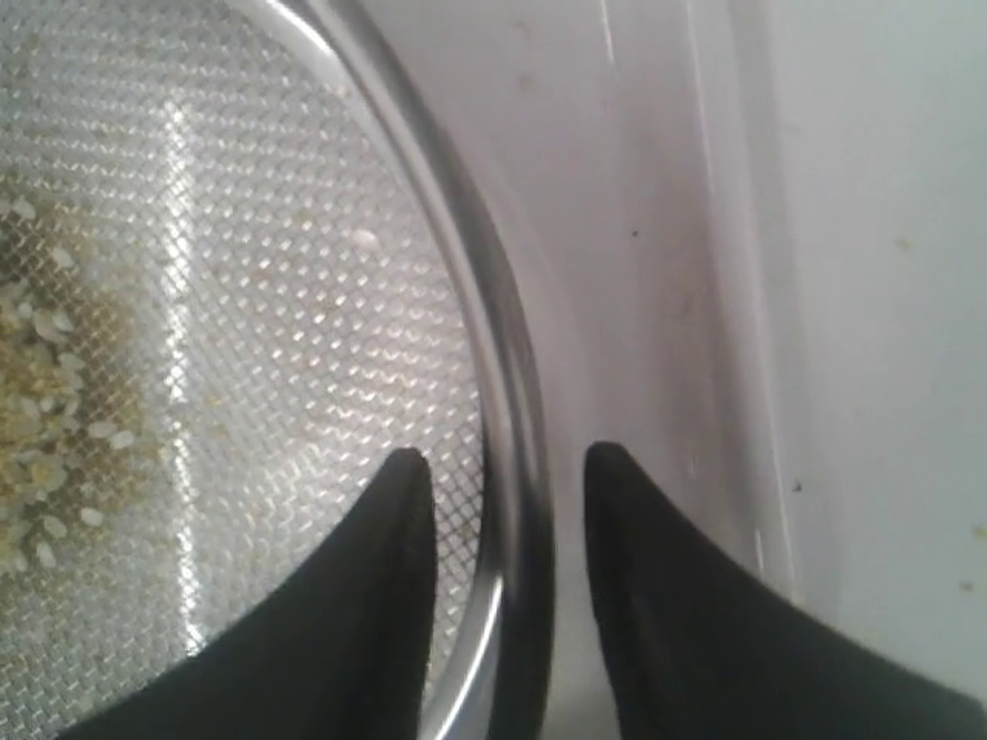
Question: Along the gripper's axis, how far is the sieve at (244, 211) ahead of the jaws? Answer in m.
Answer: 0.033

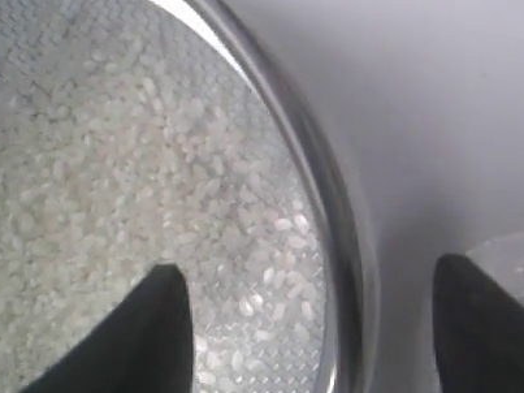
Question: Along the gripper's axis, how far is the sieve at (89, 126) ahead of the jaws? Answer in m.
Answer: 0.065

